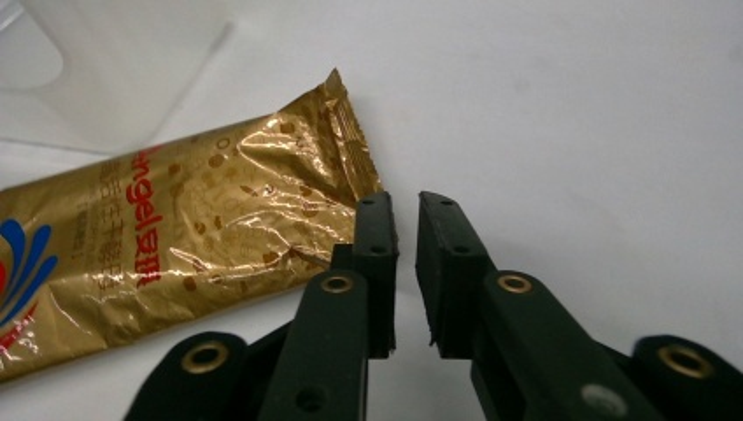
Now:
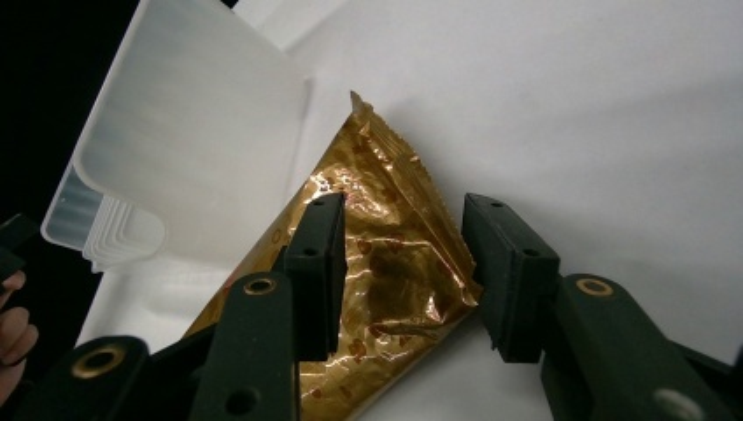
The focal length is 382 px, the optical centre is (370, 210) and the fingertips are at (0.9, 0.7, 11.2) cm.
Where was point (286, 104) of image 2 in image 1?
[201, 34]
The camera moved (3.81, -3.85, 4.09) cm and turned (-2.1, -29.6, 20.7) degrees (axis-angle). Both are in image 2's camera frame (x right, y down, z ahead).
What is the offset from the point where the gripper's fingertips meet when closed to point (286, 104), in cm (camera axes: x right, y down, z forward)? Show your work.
Same point in image 1: (201, 34)
Lens distortion: small
Corrected for the turn = (201, 34) rotated by (2.1, 29.6, -20.7) degrees = (356, 69)
Disparity in x = 356 − 286 = 70 px
Pixels from centre = 356 − 370 = -14 px
Depth = (focal length × move right − pixels from centre × move ahead) / disparity = (382 × 3.81 − (-14) × 4.09) / 70 = (1455.42 − (-57.26)) / 70 = 1512.68 / 70 = 21.6 cm
Right of the camera = (x − centre x) × depth / focal length = (286 − 370) × 21.6 / 382 = -4.7 cm
Down from the camera = (y − centre y) × depth / focal length = (104 − 210) × 21.6 / 382 = -6.0 cm
From the fingertips = (right, down, depth) − fingertips = (-4.7, -6.0, 21.6) − (0.9, 0.7, 11.2) = (-5.6, -6.7, 10.4) cm
Between the fingers? no
